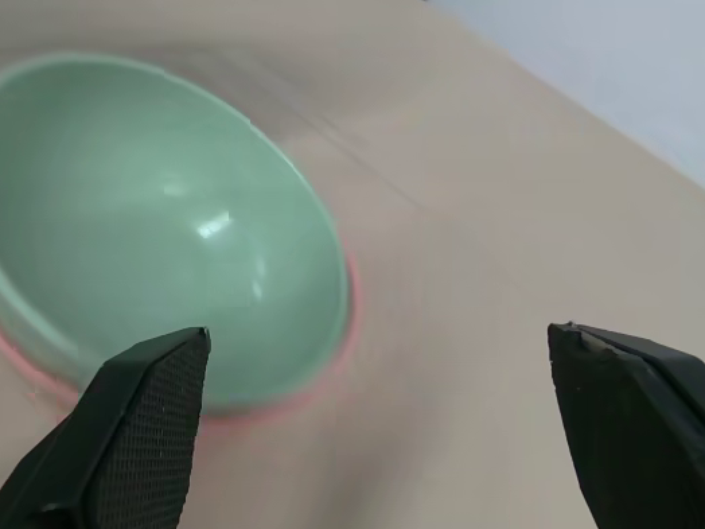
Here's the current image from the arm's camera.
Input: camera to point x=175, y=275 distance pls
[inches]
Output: 8.9
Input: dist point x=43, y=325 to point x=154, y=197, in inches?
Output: 3.8
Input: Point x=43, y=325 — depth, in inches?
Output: 5.8
